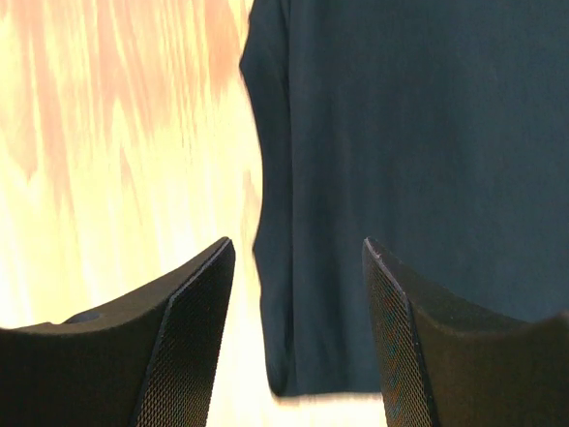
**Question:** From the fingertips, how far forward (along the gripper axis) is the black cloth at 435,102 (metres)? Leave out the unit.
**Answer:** 0.10

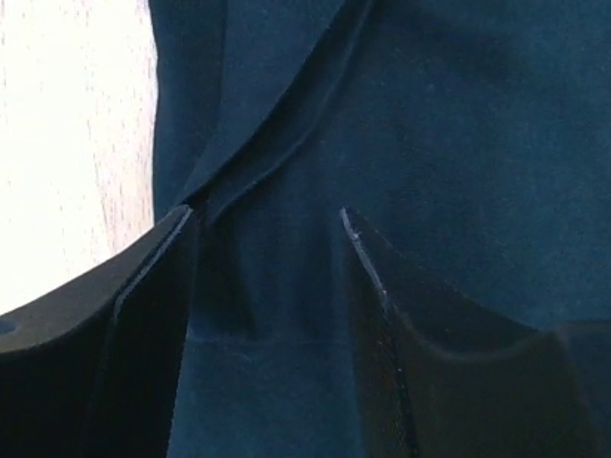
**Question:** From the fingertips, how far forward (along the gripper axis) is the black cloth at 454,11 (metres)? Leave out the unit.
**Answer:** 0.05

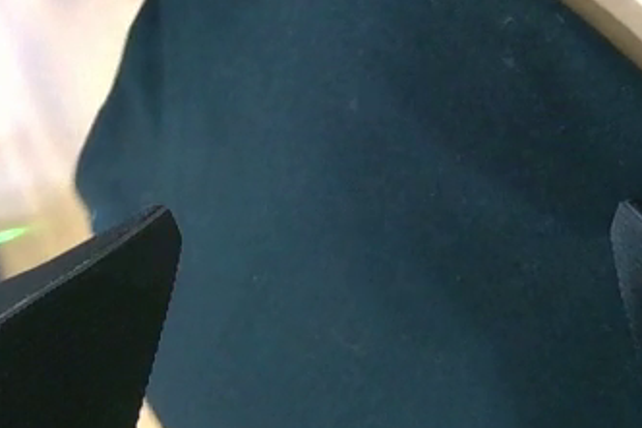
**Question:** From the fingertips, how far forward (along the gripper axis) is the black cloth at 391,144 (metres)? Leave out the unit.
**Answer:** 0.04

